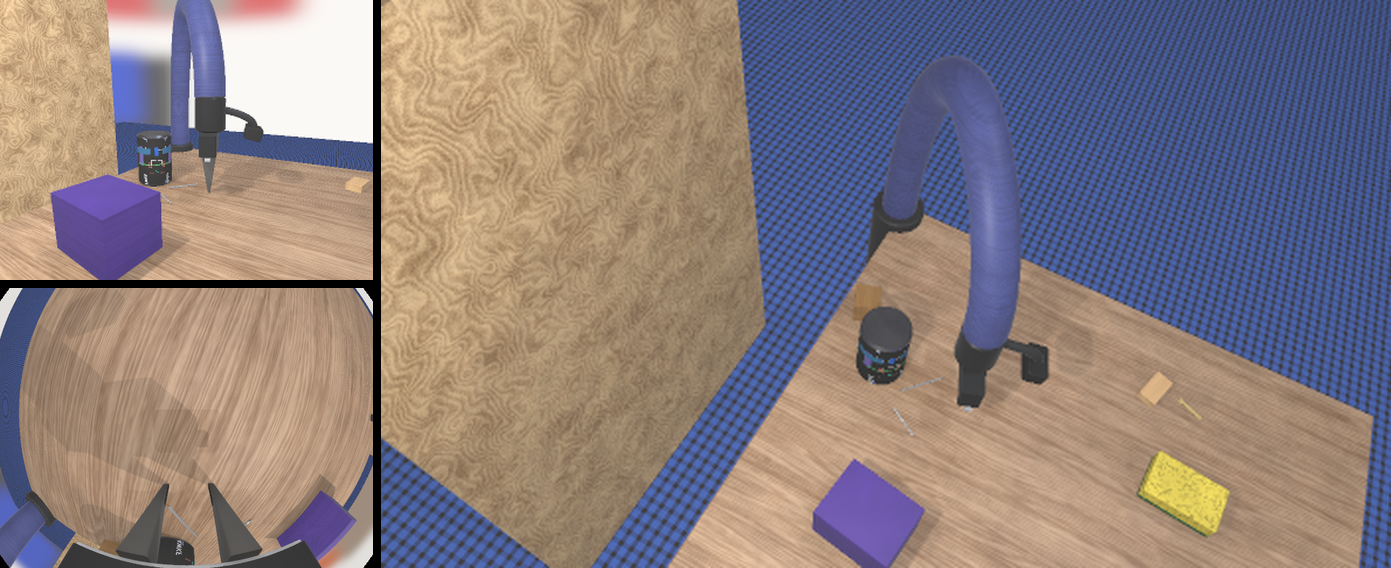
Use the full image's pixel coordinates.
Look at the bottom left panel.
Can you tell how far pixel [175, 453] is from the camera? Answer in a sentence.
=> The distance between the lens and pixel [175, 453] is 0.115 m.
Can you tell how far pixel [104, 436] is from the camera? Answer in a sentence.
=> The distance between the lens and pixel [104, 436] is 0.113 m.
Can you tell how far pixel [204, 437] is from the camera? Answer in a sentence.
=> The distance between the lens and pixel [204, 437] is 0.112 m.
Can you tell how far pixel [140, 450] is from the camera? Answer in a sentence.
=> The distance between the lens and pixel [140, 450] is 0.115 m.
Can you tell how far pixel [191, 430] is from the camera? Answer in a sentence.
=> The distance between the lens and pixel [191, 430] is 0.111 m.
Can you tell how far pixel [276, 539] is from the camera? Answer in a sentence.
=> The distance between the lens and pixel [276, 539] is 0.153 m.
